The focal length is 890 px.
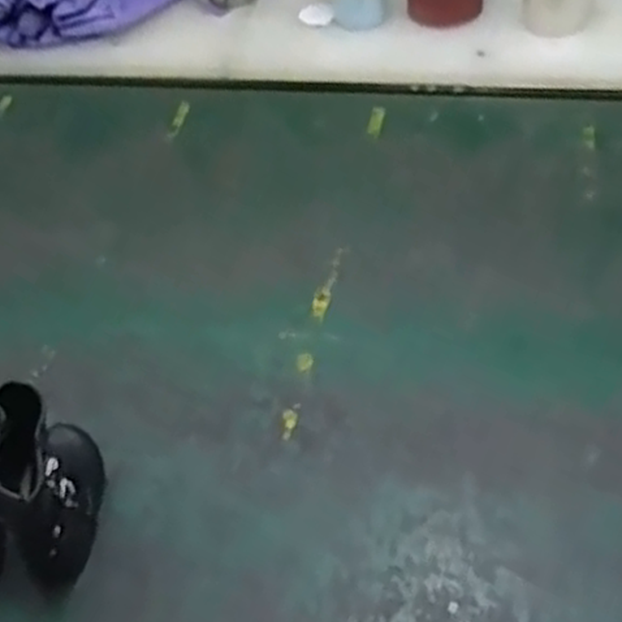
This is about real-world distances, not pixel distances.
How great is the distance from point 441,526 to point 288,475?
0.448 ft

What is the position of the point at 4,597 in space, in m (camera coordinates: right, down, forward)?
(-0.243, 0.227, 0.714)

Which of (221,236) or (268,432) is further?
(221,236)

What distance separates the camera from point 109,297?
96.2 centimetres

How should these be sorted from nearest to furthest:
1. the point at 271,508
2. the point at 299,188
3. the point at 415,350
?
the point at 271,508 < the point at 415,350 < the point at 299,188

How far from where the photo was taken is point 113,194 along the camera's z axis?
1.118 m

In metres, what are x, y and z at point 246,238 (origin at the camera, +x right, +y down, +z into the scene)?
(-0.072, -0.080, 0.991)

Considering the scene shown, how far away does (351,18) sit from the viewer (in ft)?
3.938

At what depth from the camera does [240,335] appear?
88.2 centimetres

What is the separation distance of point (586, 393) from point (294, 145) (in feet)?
1.588

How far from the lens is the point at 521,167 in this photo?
102.8 cm

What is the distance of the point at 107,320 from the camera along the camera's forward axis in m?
0.935

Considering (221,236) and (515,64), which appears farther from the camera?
(515,64)

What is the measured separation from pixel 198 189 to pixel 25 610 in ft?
1.792

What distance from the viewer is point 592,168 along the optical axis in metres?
1.015

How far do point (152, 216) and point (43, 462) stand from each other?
502 millimetres

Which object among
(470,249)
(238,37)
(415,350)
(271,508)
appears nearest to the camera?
(271,508)

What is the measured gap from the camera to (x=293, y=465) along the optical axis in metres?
0.769

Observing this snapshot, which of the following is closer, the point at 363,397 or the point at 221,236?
the point at 363,397

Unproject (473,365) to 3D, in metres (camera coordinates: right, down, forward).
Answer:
(0.148, 0.049, 0.821)

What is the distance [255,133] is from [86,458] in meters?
0.506

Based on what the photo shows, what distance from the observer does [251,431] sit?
2.600 ft

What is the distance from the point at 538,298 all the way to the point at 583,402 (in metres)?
0.133
